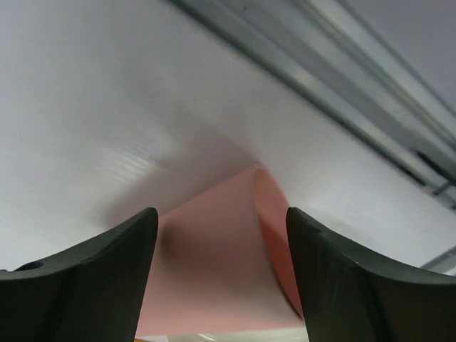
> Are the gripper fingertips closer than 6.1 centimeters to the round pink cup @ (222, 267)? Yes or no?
yes
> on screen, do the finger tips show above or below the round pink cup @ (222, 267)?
above
